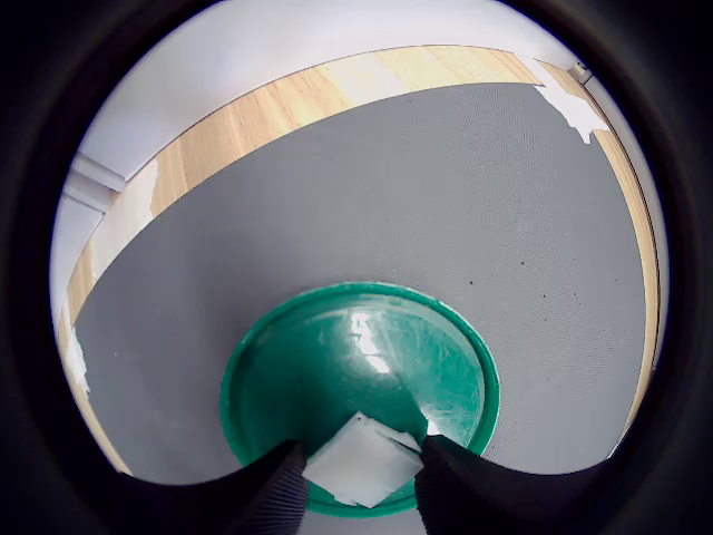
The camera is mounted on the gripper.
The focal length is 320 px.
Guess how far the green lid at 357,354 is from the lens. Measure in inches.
around 3 inches
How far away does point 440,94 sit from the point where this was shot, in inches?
around 4 inches
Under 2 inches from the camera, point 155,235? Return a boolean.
false
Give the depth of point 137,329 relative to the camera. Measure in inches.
around 3 inches
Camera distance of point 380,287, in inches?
around 3 inches
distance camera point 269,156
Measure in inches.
around 4 inches
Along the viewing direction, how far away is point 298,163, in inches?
around 4 inches
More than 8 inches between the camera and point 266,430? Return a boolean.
false
